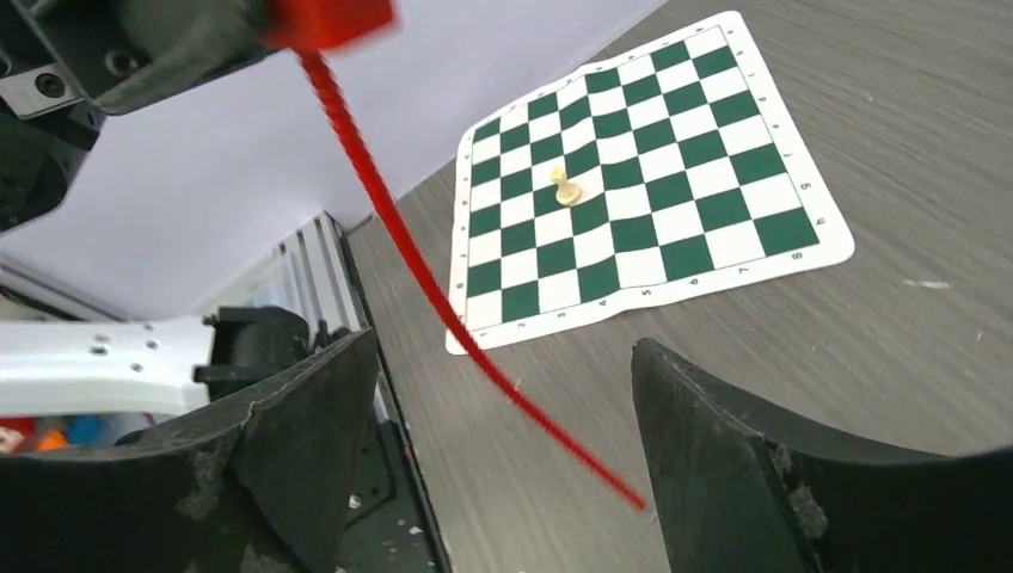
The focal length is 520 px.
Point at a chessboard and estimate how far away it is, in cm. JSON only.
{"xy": [701, 217], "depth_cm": 42.7}
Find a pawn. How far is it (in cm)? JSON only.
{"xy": [568, 193], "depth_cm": 49.6}
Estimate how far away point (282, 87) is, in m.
0.568
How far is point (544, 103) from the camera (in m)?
0.602
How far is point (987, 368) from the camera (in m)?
0.293
